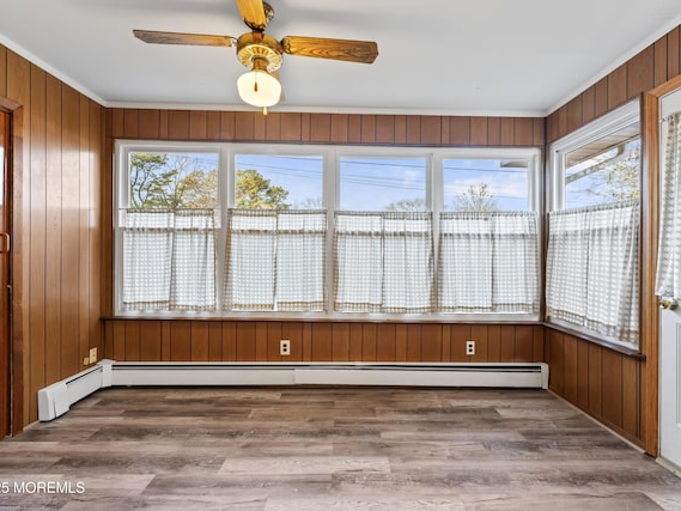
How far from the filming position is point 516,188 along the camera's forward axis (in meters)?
3.57

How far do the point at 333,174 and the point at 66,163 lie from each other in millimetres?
2116

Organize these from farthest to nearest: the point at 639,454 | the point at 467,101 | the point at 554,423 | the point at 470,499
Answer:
the point at 467,101 → the point at 554,423 → the point at 639,454 → the point at 470,499

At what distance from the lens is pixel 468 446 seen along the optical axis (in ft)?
7.89

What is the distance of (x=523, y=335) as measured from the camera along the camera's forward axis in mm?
3482

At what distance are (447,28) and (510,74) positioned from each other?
84cm

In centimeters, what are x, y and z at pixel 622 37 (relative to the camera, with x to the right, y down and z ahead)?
(171, -132, 230)

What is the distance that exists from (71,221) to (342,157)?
90.0 inches

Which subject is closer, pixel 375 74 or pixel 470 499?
pixel 470 499

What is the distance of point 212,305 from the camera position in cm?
349

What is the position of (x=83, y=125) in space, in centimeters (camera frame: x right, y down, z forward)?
(-212, -108, 323)

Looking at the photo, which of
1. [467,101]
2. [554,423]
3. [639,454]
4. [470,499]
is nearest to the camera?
[470,499]

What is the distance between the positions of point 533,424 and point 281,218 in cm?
256

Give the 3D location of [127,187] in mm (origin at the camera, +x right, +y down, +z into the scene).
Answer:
(-1937, -620, 3552)

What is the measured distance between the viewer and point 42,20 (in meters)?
2.26

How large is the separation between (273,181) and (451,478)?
269 centimetres

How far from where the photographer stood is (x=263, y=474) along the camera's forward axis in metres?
2.12

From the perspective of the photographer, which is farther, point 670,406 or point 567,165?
point 567,165

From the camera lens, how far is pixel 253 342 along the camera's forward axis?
3.51 metres

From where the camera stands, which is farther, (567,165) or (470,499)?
(567,165)

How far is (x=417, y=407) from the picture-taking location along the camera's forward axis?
9.90 ft

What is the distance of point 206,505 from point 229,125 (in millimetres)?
2909

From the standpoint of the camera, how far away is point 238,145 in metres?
3.53
